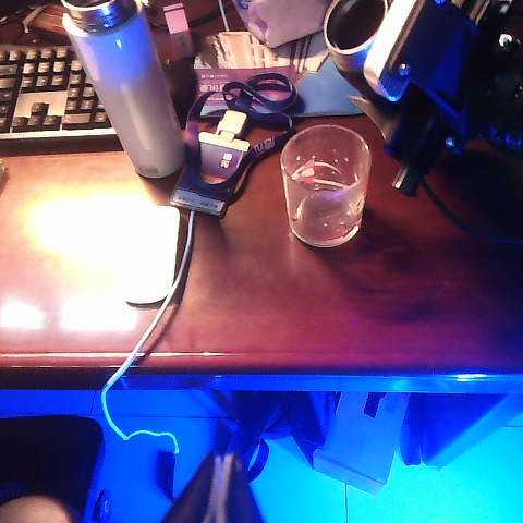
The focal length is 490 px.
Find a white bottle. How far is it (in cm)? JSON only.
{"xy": [110, 35], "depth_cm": 41.1}
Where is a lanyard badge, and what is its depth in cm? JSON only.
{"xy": [219, 157], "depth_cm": 55.4}
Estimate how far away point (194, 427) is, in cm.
132.5
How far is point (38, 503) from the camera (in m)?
0.458
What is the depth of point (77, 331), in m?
0.469
